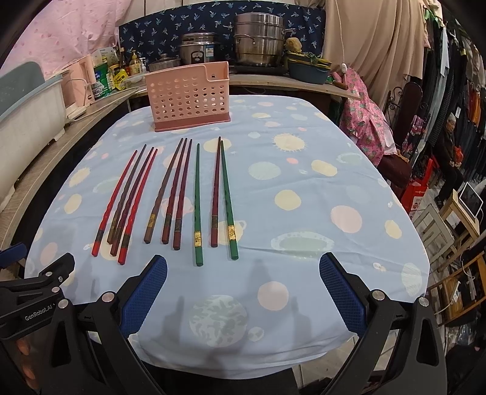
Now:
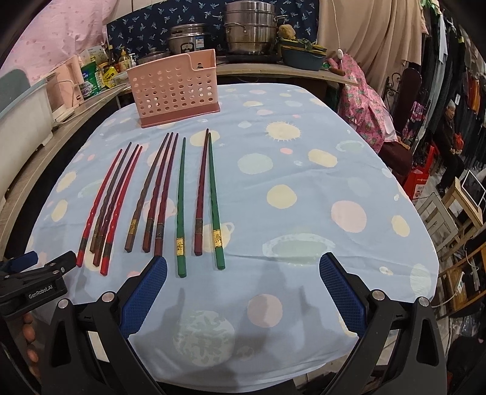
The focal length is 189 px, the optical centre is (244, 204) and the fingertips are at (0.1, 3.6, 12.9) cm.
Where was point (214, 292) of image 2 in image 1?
[228, 279]
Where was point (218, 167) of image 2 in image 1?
[231, 172]
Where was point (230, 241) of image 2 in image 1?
[243, 236]
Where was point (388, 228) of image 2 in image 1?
[382, 231]
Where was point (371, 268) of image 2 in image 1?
[366, 264]
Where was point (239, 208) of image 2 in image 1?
[250, 209]
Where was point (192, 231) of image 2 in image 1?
[208, 226]
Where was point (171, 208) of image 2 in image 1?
[188, 206]
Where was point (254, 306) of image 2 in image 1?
[264, 291]
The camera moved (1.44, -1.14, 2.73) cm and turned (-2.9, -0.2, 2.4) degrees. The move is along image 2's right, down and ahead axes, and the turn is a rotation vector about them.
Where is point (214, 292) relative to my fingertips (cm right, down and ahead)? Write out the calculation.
Match in image 1: (228, 279)
Lens distortion: too large to triangulate
Estimated depth ≈ 14.9 cm
Right of the camera ≈ -2.6 cm
Down from the camera ≈ 7.6 cm
From the fingertips = (right, down, depth) - fingertips = (-2.6, 7.6, 14.9) - (0.1, 3.6, 12.9) = (-2.7, 4.0, 2.0) cm
Is that point where the fingertips would close? no
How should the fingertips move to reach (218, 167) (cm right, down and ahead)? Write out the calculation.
Match in image 1: (231, 172)
Lens distortion: small
With the camera's turn undone = (231, 172) rotated by (2.9, 0.2, -2.4) degrees = (230, 163)
Parallax in x = 230 - 218 = 12 px
Pixels from centre = 230 - 244 = -14 px
Depth = (focal length * move right - pixels from centre * move ahead) / parallax = (189 * 1.44 - (-14) * 2.73) / 12 = (272.16 - (-38.22)) / 12 = 310.38 / 12 = 25.9 cm
Right of the camera = (x - centre x) * depth / focal length = (218 - 244) * 25.9 / 189 = -3.6 cm
Down from the camera = (y - centre y) * depth / focal length = (167 - 204) * 25.9 / 189 = -5.1 cm
From the fingertips = (right, down, depth) - fingertips = (-3.6, -5.1, 25.9) - (0.1, 3.6, 12.9) = (-3.7, -8.7, 13.0) cm
Is that point where the fingertips would close? no
